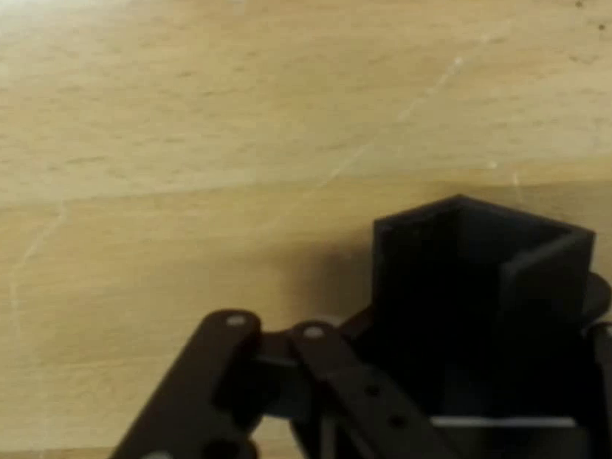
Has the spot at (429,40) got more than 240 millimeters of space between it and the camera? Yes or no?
no
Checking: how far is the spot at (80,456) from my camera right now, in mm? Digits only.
200
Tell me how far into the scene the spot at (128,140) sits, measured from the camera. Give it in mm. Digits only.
139
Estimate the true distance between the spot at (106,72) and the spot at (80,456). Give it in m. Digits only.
0.142
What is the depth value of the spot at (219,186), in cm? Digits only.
14.3
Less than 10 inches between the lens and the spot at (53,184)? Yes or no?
yes
